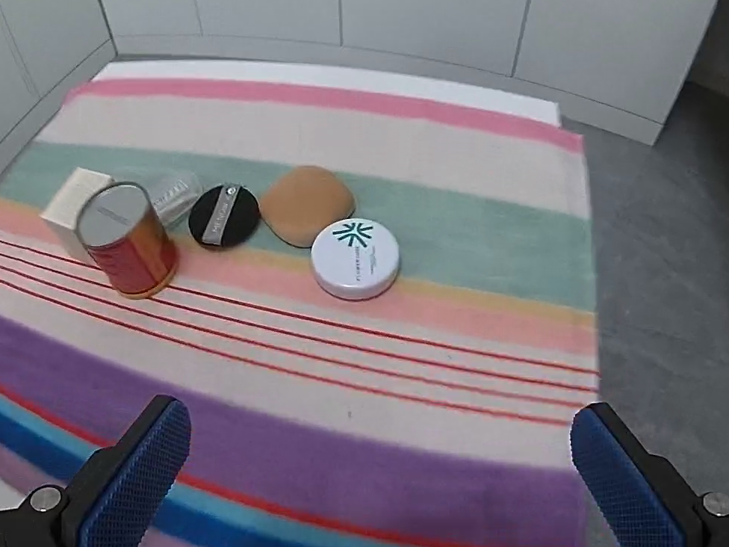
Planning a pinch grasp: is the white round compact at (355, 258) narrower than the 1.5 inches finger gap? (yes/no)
no
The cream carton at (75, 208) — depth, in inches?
10.7 inches
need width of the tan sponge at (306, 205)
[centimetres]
6.2 centimetres
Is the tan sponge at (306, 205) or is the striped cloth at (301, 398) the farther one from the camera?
the tan sponge
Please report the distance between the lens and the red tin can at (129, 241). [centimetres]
25.3 centimetres
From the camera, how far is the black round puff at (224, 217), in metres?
0.312 metres
